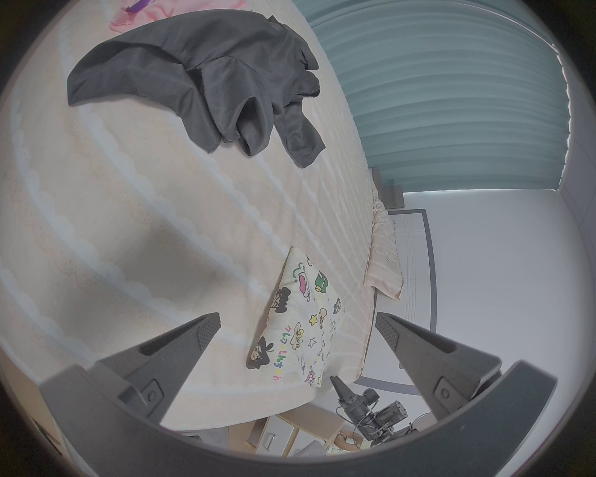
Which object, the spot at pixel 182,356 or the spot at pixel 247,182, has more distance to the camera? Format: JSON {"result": "spot at pixel 247,182"}
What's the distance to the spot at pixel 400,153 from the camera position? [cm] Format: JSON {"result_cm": 123.4}
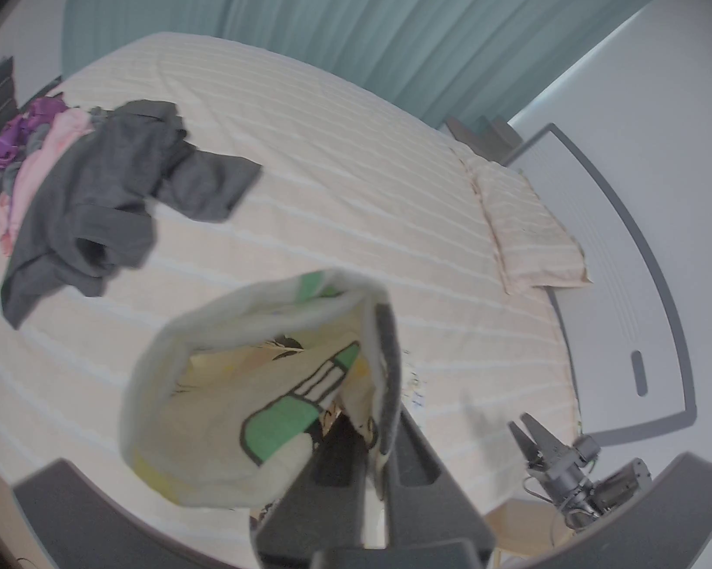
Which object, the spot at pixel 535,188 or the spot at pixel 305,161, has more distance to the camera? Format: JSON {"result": "spot at pixel 535,188"}
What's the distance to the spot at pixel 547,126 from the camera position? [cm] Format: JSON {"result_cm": 80.9}
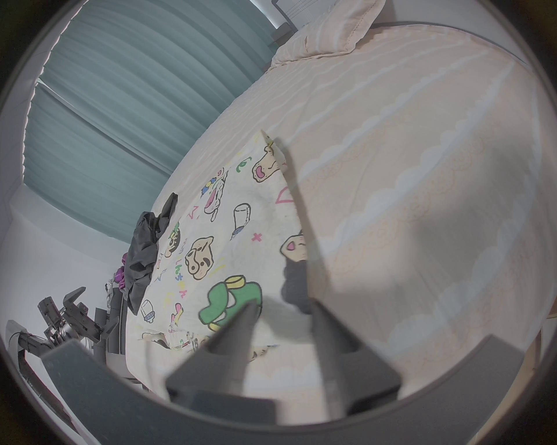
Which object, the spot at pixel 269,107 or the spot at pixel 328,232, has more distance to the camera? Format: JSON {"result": "spot at pixel 269,107"}
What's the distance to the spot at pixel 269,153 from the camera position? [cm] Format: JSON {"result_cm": 15.1}
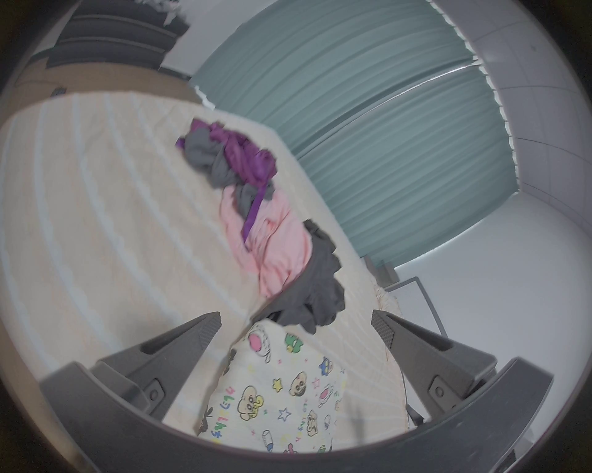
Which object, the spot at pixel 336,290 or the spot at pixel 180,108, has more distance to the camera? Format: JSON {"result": "spot at pixel 336,290"}
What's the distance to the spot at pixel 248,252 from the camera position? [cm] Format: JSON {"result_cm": 31.1}
